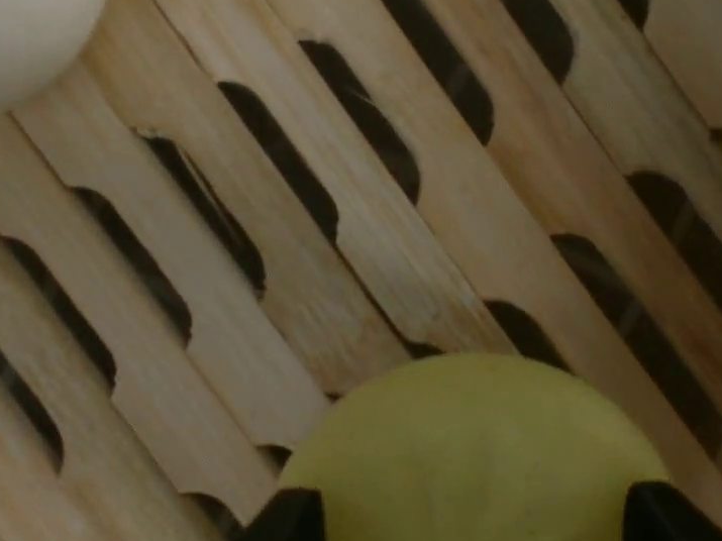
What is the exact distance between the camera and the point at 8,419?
0.155 m

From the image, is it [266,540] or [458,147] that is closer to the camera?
[266,540]

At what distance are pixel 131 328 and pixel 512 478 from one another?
7.1 centimetres

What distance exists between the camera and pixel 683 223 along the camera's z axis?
14.4cm

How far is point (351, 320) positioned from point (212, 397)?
0.085 feet

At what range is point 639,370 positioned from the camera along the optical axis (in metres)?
0.143

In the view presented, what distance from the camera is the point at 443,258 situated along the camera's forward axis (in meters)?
0.147

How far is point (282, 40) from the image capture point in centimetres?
15.1

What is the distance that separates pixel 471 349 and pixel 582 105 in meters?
0.043

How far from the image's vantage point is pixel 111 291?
153 mm

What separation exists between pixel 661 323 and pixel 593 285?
0.012m

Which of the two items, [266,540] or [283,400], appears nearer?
[266,540]

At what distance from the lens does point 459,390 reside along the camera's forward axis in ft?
0.382

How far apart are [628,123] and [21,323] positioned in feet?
0.339

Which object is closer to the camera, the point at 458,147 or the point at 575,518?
the point at 575,518

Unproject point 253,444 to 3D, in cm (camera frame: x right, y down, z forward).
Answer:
(-1.7, 2.8, 14.9)

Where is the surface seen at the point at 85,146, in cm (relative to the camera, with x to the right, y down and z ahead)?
(-4.4, -2.0, 15.4)

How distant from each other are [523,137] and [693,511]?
0.221ft

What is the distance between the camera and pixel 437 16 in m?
0.149

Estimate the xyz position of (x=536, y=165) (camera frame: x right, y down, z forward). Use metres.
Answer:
(0.028, -0.017, 0.146)

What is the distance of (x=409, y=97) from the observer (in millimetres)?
148
